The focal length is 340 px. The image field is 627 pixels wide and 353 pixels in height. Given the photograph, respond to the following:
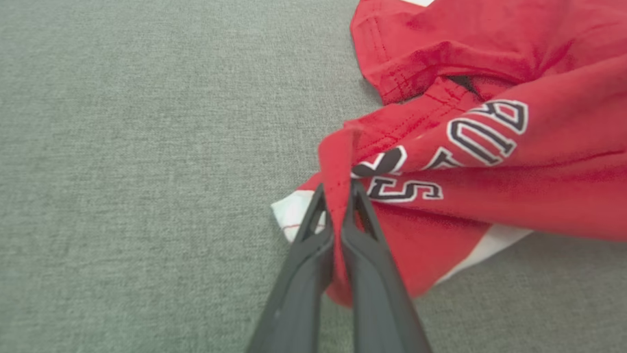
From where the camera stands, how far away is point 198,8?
24.6 cm

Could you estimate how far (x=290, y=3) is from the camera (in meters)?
0.273

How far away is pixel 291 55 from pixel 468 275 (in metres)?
0.163

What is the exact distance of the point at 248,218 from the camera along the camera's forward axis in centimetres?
13.8

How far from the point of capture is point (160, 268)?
0.123 m

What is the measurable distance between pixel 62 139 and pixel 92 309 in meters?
0.082

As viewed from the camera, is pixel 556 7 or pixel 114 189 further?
pixel 556 7

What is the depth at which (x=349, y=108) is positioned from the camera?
0.186 metres

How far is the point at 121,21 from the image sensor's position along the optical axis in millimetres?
222

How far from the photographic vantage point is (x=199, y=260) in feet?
0.412

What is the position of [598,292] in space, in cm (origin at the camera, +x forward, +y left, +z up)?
(13.3, -12.5, -5.1)

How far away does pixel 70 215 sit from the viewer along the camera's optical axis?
131 mm

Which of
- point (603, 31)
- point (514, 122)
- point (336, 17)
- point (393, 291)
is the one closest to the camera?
point (393, 291)

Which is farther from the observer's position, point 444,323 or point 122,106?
point 122,106

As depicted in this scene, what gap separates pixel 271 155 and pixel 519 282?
123 mm

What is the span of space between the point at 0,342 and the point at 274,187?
0.343 feet

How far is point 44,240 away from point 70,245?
0.010 m

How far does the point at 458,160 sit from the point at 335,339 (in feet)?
0.243

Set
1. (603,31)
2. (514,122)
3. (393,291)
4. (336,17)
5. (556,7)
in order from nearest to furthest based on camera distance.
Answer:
(393,291), (514,122), (603,31), (556,7), (336,17)

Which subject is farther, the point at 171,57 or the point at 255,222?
the point at 171,57

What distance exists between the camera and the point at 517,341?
11.9 centimetres

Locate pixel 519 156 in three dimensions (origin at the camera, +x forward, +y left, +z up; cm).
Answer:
(11.2, -7.3, 0.7)

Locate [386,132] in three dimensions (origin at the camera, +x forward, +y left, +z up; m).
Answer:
(0.158, -0.035, 0.021)
